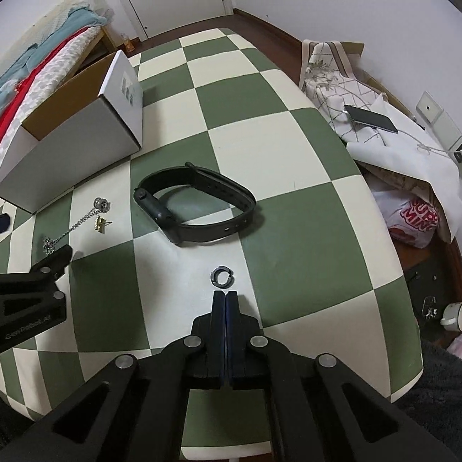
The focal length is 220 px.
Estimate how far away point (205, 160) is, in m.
0.16
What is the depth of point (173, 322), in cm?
13.2
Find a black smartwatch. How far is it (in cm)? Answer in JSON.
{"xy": [205, 180], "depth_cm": 14.0}
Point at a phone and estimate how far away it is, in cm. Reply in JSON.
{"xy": [361, 116], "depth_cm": 41.7}
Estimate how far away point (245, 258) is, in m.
0.14
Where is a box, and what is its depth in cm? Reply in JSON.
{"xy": [87, 125], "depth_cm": 13.2}
